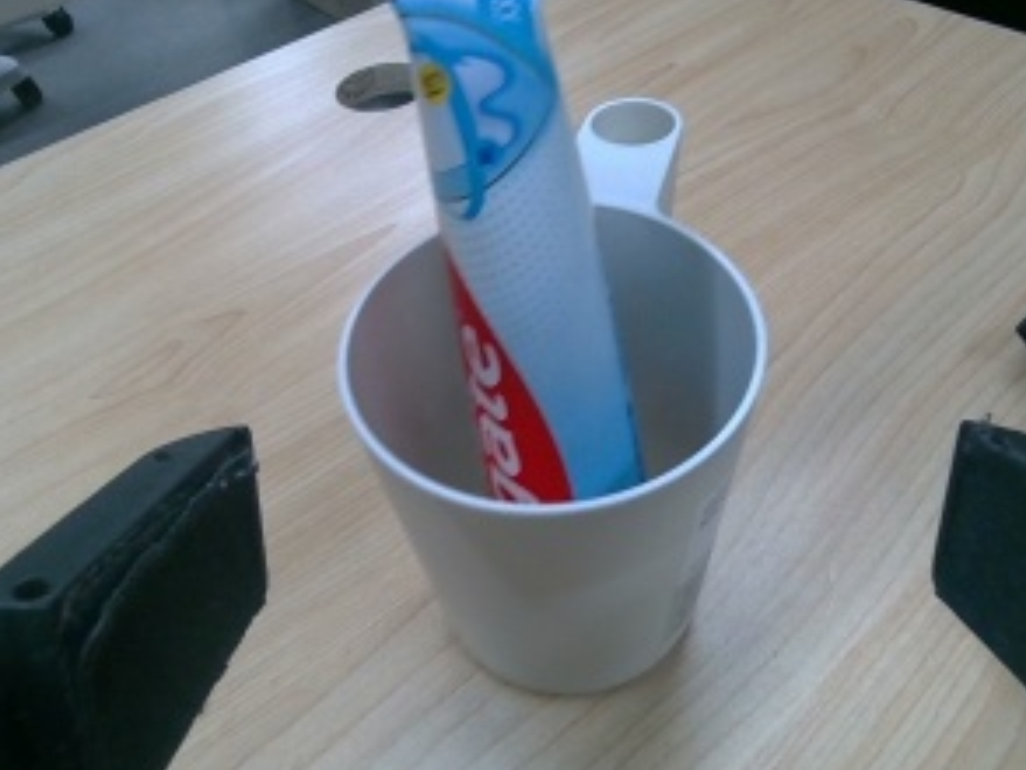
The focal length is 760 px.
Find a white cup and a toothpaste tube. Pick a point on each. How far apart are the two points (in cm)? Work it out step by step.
White cup: pixel (565, 579), depth ≈ 13.5 cm
Toothpaste tube: pixel (541, 351), depth ≈ 12.4 cm
Gap in the image plane ≈ 4.0 cm
Depth gap = 13.5 − 12.4 = 1.1 cm
Total distance = √(gap in the image plane² + depth gap²) = √(4.0² + 1.1²) = 4.1 cm
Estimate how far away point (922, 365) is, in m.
0.25
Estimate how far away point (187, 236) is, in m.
0.33
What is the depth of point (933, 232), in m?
0.29
